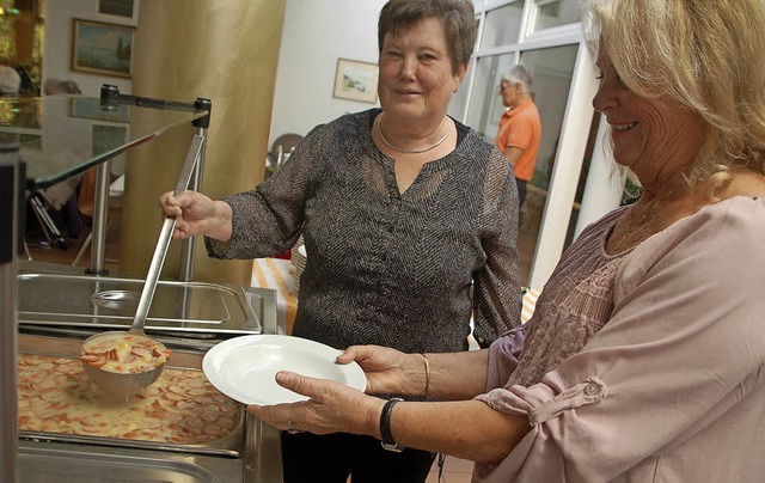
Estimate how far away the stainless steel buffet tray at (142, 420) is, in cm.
91.6
